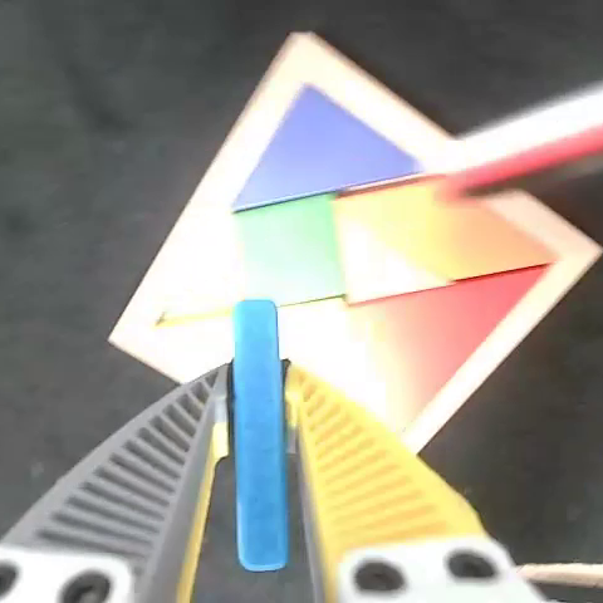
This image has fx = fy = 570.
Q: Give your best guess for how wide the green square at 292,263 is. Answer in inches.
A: 1.2 inches
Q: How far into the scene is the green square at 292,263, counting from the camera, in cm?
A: 19.7 centimetres
